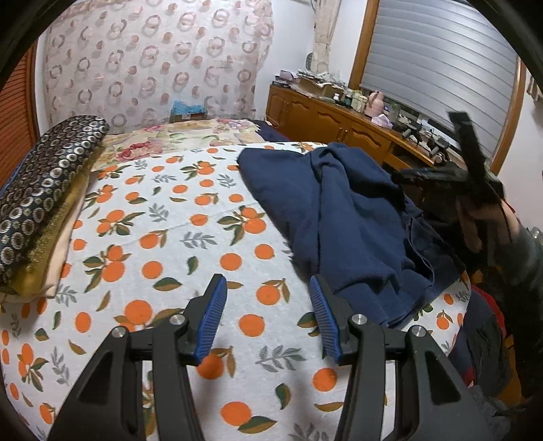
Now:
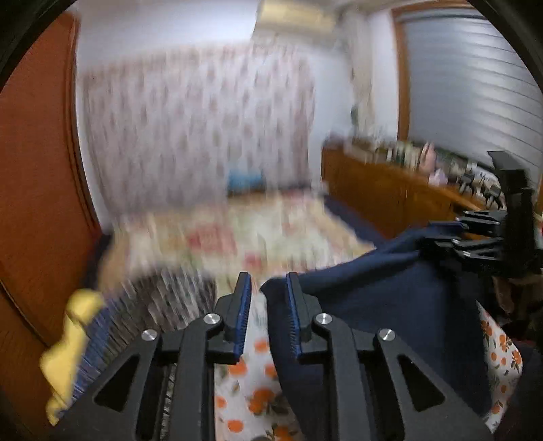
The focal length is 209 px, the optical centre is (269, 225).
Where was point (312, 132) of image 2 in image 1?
[262, 70]
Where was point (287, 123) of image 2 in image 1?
[238, 59]
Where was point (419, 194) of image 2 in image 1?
[360, 132]
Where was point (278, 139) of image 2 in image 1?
[226, 72]
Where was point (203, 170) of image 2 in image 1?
[148, 98]
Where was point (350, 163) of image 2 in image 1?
[294, 100]
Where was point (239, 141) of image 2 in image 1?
[187, 72]
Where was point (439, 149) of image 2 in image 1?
[388, 100]
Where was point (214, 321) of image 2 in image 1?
on the gripper
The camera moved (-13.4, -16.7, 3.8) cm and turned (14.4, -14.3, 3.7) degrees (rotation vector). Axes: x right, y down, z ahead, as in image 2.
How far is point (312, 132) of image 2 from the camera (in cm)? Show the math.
Match in image 1: (262, 70)
Lens distortion: too large to triangulate
Depth ≈ 198.9 cm
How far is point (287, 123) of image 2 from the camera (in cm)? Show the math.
Match in image 1: (238, 59)
Lens distortion: too large to triangulate
Depth ≈ 184.1 cm
